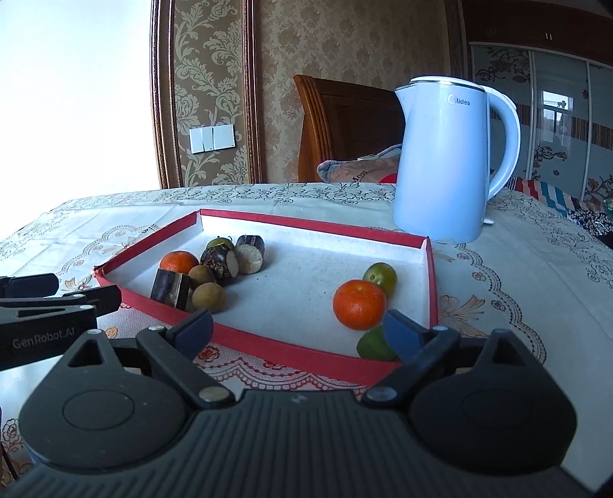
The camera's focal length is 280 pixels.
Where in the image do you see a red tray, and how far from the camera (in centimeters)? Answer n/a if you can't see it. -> (269,346), 18 centimetres
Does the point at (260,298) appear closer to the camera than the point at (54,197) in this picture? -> Yep
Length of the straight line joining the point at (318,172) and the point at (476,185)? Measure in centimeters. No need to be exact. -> 90
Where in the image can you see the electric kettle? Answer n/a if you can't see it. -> (447,164)
